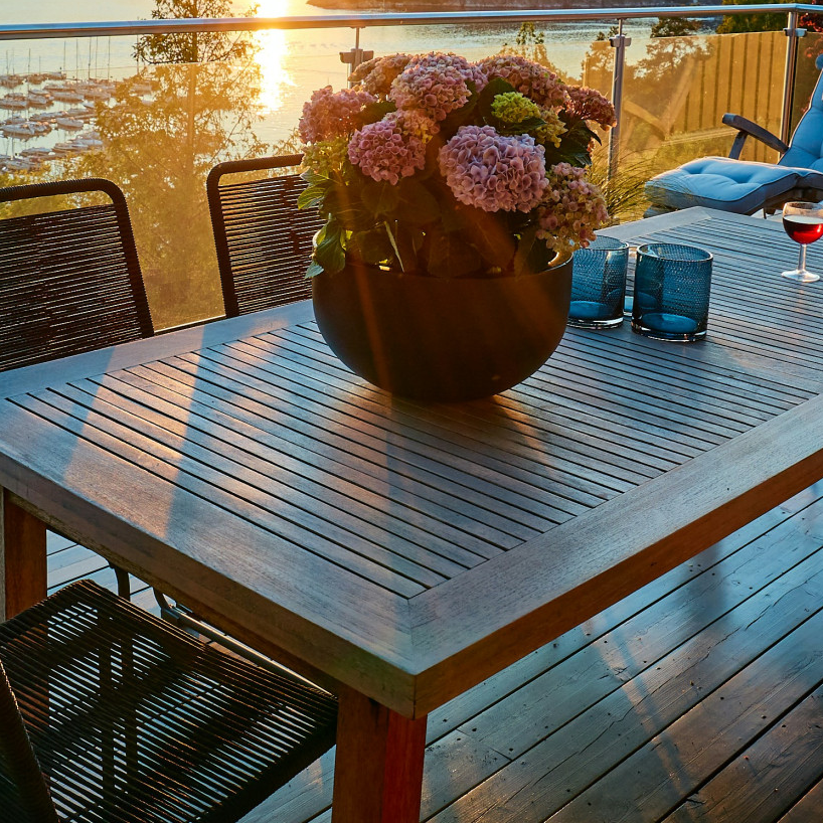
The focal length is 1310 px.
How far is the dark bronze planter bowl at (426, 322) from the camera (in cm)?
181.2
